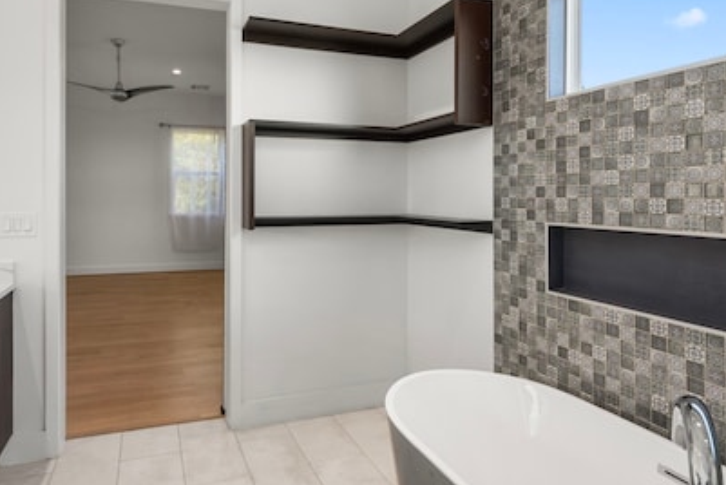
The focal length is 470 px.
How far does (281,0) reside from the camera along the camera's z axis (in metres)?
2.50

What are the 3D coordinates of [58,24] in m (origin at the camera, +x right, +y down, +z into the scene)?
(-1.49, -1.07, 1.97)

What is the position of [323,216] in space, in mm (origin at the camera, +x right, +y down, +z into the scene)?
(-255, -164, 2723)

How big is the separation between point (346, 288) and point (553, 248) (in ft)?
3.94

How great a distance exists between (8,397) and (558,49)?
2851 mm

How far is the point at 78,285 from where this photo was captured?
19.3 feet

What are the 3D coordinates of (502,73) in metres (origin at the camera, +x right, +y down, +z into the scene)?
(0.61, -0.78, 2.19)

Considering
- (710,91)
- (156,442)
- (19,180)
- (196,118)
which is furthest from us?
(196,118)

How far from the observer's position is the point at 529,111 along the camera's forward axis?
2069mm

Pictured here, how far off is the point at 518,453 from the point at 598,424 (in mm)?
301

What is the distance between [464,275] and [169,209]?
5598 mm

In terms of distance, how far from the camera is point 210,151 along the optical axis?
7.00 meters

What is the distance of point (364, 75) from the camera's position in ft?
9.10

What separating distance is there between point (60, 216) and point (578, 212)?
230cm

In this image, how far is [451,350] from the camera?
8.83ft

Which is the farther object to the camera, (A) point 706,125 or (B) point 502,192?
(B) point 502,192

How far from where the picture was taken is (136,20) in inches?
151

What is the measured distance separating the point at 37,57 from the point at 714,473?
2.67 meters

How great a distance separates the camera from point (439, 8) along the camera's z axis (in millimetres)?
2493

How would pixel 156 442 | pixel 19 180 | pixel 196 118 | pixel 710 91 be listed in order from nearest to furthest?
pixel 710 91 → pixel 19 180 → pixel 156 442 → pixel 196 118

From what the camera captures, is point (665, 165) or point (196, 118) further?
point (196, 118)

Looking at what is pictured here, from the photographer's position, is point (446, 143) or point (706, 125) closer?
point (706, 125)

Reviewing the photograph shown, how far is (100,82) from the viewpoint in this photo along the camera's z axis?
5.71 m
